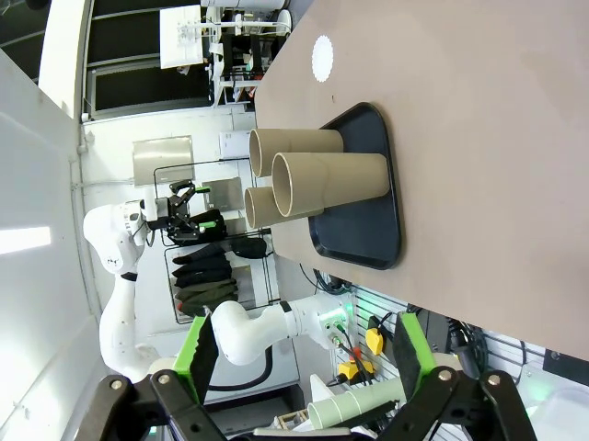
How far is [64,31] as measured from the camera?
290.7cm

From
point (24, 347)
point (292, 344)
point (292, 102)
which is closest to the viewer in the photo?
point (292, 102)

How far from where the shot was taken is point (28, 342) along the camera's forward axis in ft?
6.052

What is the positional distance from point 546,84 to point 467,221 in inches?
6.98

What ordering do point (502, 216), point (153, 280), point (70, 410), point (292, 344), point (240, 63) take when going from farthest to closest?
1. point (292, 344)
2. point (153, 280)
3. point (240, 63)
4. point (70, 410)
5. point (502, 216)

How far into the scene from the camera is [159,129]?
12.757 ft

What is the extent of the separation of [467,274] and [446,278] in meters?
0.037

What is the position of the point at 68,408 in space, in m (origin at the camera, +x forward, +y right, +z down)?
(2.172, -2.019, 1.569)

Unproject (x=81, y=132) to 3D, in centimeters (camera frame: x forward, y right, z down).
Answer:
(353.3, -274.4, -126.6)

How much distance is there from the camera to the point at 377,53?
0.440m

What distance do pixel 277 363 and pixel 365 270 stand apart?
4.428m

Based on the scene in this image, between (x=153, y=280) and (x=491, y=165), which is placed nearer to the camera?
(x=491, y=165)

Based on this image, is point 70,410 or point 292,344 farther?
point 292,344

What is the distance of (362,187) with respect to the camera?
455 mm

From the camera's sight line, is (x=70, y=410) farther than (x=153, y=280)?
No

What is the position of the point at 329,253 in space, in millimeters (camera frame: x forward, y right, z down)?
(701, 71, 45)

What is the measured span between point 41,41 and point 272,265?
14.232 feet

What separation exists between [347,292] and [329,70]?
624mm

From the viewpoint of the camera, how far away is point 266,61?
2.998 m

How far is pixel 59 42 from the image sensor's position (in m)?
2.913

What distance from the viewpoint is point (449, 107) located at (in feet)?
1.106

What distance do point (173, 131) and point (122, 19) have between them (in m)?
1.860

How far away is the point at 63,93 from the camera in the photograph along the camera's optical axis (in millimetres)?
3072
